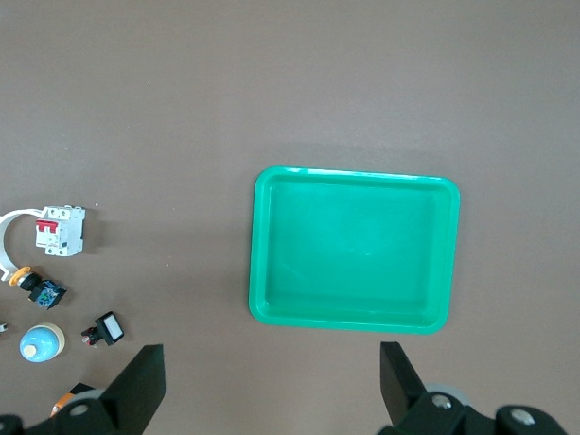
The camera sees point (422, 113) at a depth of 0.60 metres.
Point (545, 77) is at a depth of 0.59 metres.
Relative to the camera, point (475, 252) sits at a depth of 0.62 metres.
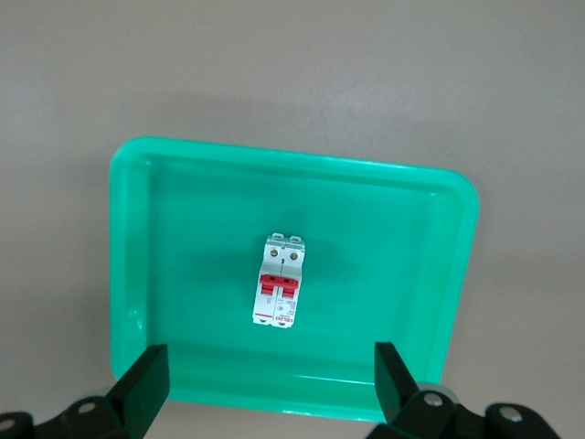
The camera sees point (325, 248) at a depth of 0.35 metres.
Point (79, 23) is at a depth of 0.31 metres.
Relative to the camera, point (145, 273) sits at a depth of 0.36 metres.
